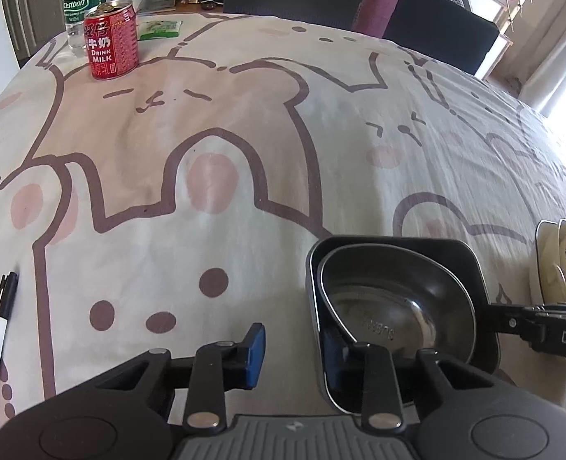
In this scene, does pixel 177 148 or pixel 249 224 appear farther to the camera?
pixel 177 148

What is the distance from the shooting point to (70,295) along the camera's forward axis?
0.585 feet

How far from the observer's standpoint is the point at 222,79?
32.4 centimetres

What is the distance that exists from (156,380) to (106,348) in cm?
12.7

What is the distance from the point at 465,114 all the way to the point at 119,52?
19.82 inches

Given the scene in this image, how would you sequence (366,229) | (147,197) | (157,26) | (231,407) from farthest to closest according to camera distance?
1. (157,26)
2. (366,229)
3. (147,197)
4. (231,407)

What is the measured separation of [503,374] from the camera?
0.20 m

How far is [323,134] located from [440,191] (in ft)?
0.45

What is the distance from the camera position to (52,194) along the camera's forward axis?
0.21m

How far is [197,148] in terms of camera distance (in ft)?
0.86

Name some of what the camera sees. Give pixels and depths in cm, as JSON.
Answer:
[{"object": "green packet", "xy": [158, 28], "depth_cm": 37.9}, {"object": "black square dish", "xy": [398, 244], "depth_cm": 18.3}, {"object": "red milk can", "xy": [112, 45], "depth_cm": 26.8}, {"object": "steel bowl", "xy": [398, 304], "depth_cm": 19.2}]

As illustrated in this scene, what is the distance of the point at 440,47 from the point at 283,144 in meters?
0.98

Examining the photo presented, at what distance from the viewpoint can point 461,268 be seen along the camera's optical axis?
0.601 ft

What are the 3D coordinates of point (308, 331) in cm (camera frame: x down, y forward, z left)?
(6.8, 20.0, -1.7)

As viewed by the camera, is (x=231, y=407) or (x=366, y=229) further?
(x=366, y=229)

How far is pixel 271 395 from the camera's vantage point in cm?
17.4

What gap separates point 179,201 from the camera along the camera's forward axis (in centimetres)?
23.2

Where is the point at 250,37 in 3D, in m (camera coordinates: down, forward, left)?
(-0.290, 0.395, 0.050)
